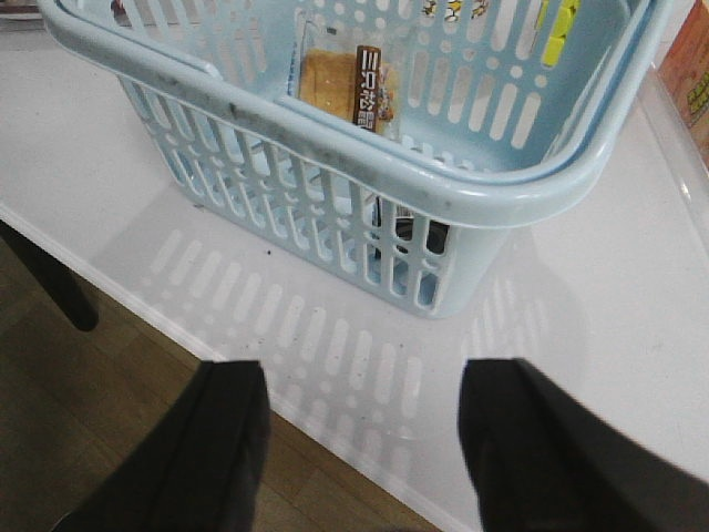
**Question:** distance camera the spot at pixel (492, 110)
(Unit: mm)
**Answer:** About 433 mm.

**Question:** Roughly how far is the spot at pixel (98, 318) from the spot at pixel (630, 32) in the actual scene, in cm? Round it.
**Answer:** About 128 cm.

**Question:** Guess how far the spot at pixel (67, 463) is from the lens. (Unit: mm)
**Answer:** About 1113 mm.

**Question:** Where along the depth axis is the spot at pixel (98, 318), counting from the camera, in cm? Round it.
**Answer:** About 129 cm.

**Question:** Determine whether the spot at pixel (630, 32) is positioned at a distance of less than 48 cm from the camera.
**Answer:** Yes.

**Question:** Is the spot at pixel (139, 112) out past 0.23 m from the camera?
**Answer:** Yes.

